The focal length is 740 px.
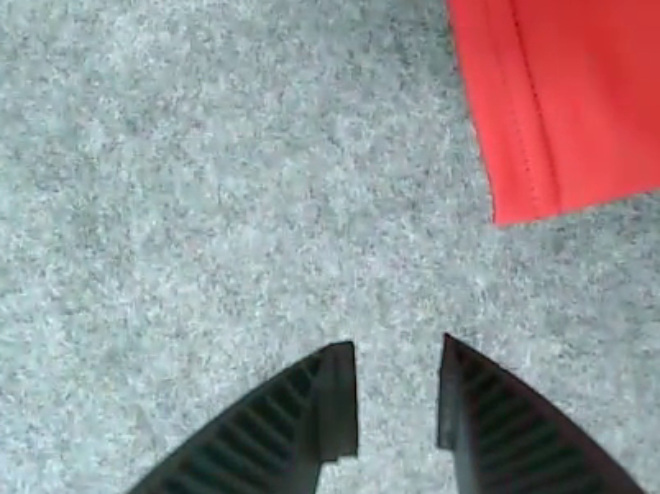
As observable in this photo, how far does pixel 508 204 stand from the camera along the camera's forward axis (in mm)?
194

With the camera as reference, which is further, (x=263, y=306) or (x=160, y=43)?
(x=263, y=306)

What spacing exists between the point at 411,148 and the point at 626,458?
11.6 cm

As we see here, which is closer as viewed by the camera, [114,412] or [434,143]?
[434,143]

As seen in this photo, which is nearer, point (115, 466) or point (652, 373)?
point (652, 373)

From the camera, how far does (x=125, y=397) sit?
0.770ft

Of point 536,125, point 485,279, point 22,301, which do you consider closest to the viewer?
point 536,125

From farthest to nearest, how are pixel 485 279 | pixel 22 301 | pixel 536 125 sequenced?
pixel 22 301, pixel 485 279, pixel 536 125

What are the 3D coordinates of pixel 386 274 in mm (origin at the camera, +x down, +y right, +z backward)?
(8, 16, -210)

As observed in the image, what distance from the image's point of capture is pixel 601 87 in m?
0.178

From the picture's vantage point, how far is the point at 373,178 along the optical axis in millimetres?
201

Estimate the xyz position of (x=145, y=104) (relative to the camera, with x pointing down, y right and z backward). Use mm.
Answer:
(-38, -49, -204)

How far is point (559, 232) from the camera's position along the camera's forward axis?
19.9cm

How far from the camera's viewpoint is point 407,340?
0.216 meters

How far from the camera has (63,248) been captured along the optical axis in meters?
0.221

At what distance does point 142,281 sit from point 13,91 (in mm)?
61

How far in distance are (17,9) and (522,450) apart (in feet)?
0.564

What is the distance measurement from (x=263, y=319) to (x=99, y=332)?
5.0cm

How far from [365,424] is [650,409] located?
85 millimetres

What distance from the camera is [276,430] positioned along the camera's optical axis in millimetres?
110

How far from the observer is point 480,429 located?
0.349 ft

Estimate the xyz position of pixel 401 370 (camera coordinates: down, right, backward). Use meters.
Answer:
(0.037, 0.021, -0.219)

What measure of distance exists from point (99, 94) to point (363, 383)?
11.0 centimetres
